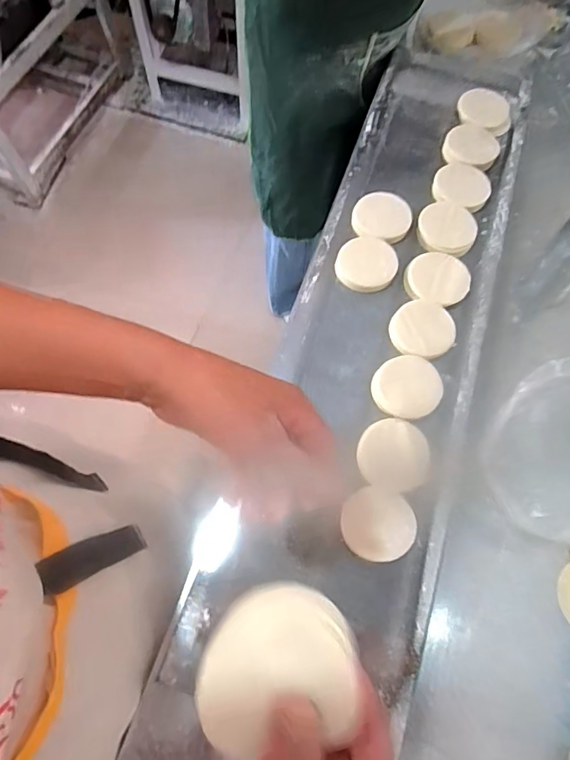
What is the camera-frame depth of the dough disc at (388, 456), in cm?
60.7
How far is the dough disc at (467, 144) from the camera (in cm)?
81.1
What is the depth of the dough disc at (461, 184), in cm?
77.4
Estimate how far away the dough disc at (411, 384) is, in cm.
64.3
